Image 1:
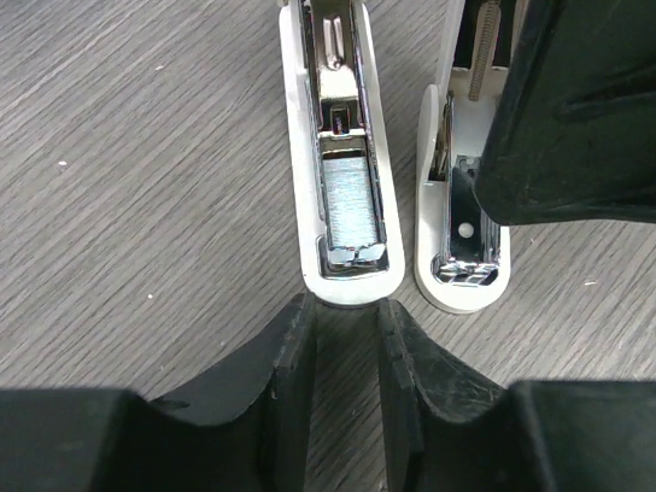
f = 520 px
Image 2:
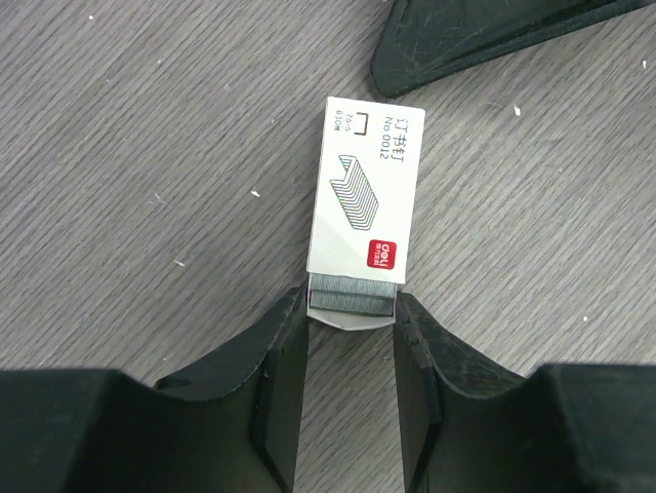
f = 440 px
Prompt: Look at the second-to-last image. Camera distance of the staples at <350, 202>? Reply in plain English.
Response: 14.0 centimetres.

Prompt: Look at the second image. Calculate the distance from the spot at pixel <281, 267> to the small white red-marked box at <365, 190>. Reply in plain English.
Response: Close to 4.0 centimetres.

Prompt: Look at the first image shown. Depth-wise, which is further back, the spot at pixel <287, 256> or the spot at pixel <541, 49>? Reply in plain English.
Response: The spot at pixel <287, 256> is deeper.

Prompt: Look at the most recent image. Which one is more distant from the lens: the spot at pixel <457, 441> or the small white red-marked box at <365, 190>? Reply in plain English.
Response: The small white red-marked box at <365, 190> is further.

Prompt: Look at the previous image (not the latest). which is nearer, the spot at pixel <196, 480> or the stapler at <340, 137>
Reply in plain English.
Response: It's the spot at pixel <196, 480>.

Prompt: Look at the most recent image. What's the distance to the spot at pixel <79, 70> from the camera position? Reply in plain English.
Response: 15.1 centimetres from the camera.

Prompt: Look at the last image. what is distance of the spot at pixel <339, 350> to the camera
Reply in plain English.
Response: Close to 15.4 centimetres.

